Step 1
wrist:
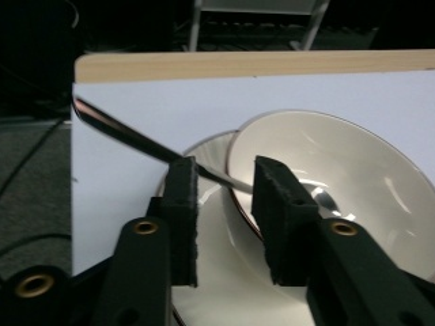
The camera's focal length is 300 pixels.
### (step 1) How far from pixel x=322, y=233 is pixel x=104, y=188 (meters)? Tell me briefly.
Somewhere around 0.180 m.

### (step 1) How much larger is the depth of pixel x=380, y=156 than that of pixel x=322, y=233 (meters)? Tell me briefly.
My estimate is 0.114 m.

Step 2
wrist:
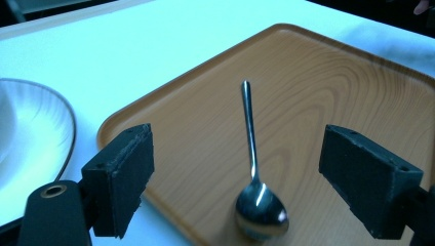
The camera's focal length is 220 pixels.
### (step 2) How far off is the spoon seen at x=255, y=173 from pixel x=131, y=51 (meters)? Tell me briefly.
Around 0.254 m.

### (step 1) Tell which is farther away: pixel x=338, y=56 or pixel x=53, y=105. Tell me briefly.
My answer is pixel x=53, y=105.

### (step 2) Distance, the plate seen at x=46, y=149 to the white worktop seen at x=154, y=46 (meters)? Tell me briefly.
About 0.216 m.

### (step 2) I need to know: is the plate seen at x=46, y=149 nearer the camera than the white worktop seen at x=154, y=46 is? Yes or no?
yes

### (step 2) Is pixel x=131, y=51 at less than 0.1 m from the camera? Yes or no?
no

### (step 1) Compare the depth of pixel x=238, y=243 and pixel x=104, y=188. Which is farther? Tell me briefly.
Pixel x=104, y=188, by depth.

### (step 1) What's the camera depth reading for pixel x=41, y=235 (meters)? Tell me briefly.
0.842 m, roughly.

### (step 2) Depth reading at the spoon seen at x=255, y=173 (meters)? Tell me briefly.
Roughly 0.192 m from the viewpoint.

